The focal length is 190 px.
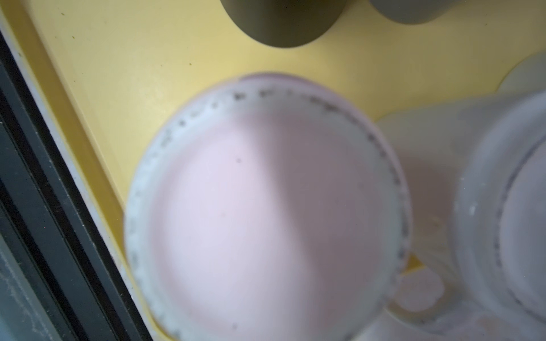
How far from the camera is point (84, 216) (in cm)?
14.2

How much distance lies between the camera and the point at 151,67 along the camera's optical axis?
126 mm

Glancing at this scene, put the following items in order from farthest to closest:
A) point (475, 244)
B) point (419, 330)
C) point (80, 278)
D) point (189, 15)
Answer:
point (80, 278)
point (189, 15)
point (419, 330)
point (475, 244)

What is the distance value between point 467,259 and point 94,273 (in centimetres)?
22.1

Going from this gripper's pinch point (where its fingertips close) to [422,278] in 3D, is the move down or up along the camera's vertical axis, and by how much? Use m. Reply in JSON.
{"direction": "down", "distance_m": 0.038}

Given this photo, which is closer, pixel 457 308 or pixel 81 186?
pixel 457 308

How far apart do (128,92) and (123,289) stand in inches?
5.58

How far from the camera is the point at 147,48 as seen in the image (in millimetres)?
125

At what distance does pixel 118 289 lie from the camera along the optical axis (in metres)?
0.150

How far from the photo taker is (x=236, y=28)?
12.4cm

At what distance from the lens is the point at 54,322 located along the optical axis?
149mm

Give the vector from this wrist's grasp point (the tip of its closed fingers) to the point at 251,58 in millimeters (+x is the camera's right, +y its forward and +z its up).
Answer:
(-8, 33, 115)

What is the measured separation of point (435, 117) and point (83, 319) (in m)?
0.269

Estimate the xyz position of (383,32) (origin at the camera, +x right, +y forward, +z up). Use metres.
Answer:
(0.079, 0.126, 0.080)

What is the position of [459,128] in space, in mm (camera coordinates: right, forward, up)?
(74, 72, 12)

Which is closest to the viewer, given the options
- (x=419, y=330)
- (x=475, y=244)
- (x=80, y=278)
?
(x=475, y=244)

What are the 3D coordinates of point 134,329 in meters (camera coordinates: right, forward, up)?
(-0.105, 0.154, -0.127)

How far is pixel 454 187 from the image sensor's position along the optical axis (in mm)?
65

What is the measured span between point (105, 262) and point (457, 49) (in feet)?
0.957

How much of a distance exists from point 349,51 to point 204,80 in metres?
0.099

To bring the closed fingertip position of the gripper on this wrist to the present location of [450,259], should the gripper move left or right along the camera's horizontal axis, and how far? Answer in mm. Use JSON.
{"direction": "right", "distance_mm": 68}

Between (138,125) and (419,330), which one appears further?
(138,125)

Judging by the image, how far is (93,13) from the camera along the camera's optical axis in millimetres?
121

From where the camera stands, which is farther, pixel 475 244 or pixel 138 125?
pixel 138 125

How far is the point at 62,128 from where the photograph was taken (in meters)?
0.120

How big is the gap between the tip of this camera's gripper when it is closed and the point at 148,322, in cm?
13.2

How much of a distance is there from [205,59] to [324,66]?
0.259 ft
